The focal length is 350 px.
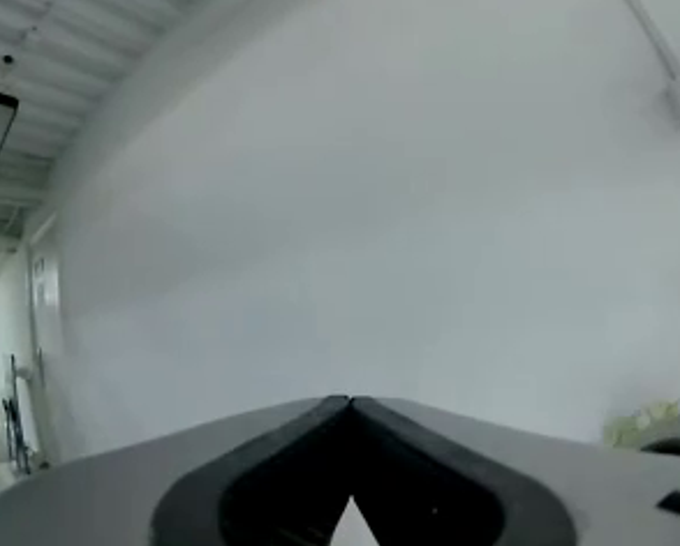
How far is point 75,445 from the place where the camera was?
2.011 m

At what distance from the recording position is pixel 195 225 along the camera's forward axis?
115.7 centimetres

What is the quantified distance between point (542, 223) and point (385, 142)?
39.2 centimetres

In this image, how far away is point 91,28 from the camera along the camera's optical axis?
1.195 meters

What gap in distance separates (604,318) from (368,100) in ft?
2.306

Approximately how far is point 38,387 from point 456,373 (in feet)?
11.325

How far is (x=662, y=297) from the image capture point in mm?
494

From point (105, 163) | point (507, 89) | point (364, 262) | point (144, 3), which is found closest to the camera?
point (507, 89)

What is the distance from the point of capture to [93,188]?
66.84 inches

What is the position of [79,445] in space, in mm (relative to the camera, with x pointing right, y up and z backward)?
(-1736, -1204, -1947)

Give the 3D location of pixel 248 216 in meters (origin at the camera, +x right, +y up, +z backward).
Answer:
(-0.274, 0.167, -1.013)

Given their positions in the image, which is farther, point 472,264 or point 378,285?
point 378,285

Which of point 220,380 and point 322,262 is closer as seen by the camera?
point 322,262

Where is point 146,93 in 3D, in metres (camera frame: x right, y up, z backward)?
(-0.924, 0.833, -1.397)

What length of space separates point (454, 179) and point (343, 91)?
38.5 cm

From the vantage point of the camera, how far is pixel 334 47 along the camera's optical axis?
0.840m

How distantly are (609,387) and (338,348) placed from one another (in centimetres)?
58.9

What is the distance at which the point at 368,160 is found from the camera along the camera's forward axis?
797mm

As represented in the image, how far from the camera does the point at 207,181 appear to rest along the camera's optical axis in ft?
3.674

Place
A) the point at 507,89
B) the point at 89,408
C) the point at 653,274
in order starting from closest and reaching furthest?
the point at 653,274 → the point at 507,89 → the point at 89,408

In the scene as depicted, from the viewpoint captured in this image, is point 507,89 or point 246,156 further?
point 246,156

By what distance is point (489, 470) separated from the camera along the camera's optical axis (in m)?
0.068

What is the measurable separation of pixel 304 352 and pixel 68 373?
6.764 feet
